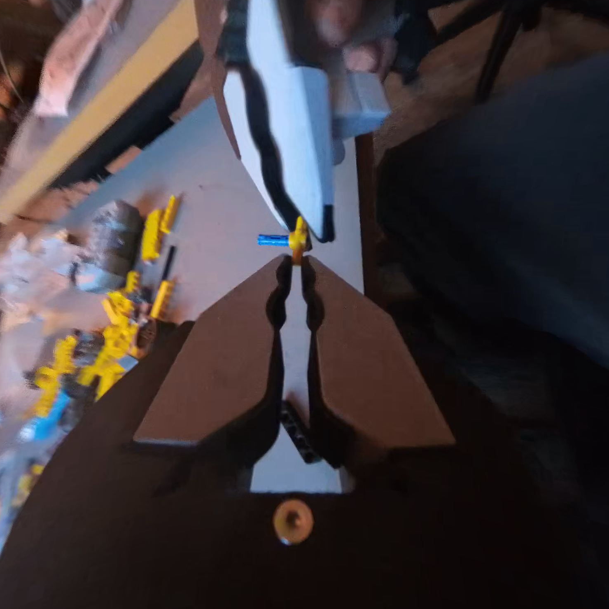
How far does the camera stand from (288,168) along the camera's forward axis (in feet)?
0.440

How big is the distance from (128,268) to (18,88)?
46.5 centimetres

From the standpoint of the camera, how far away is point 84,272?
35.4 centimetres

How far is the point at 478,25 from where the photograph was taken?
959 millimetres

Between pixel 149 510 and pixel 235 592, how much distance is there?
1.8 cm

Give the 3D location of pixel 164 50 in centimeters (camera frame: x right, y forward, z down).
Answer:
(-14.3, 32.6, -26.1)

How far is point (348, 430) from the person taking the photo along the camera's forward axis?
6.9 cm

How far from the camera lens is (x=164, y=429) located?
67 mm

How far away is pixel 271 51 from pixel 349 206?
102mm

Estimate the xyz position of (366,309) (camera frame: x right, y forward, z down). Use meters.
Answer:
(0.019, 0.100, 0.001)

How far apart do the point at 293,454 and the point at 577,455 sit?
0.235 metres

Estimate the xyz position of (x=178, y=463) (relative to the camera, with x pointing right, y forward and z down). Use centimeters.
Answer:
(-2.3, 6.2, 2.9)

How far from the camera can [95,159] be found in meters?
0.525

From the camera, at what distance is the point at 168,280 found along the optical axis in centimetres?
31.6

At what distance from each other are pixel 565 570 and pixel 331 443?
4.0 centimetres

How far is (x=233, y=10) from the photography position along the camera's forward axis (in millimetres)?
141

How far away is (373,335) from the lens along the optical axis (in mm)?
91

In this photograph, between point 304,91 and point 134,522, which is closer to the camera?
point 134,522

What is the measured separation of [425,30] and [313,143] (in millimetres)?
137

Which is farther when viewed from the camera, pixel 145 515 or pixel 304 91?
pixel 304 91
